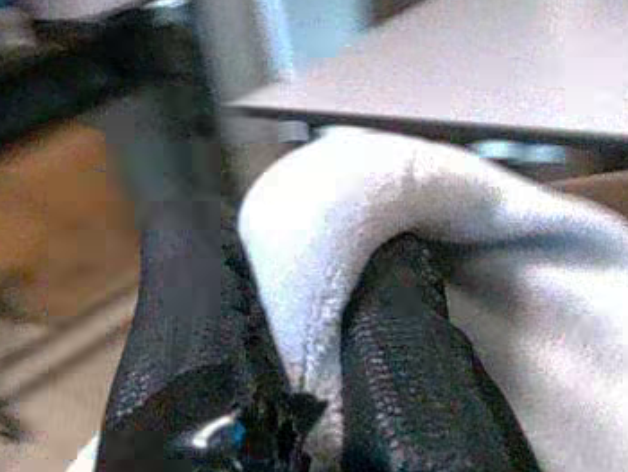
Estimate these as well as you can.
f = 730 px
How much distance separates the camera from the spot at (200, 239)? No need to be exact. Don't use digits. seven centimetres
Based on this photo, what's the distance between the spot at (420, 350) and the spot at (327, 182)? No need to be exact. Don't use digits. two centimetres
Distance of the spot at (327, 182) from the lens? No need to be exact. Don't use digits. eight centimetres
